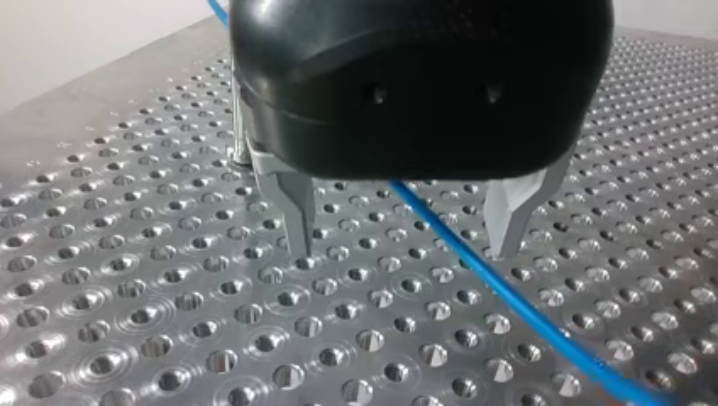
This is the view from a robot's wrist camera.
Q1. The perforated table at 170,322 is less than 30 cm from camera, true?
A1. yes

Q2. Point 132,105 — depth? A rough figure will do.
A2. 29 cm

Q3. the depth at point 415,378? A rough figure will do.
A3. 15 cm

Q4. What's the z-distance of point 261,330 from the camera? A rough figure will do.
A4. 16 cm

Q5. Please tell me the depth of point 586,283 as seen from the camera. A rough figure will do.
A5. 20 cm

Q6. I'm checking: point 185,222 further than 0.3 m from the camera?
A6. no

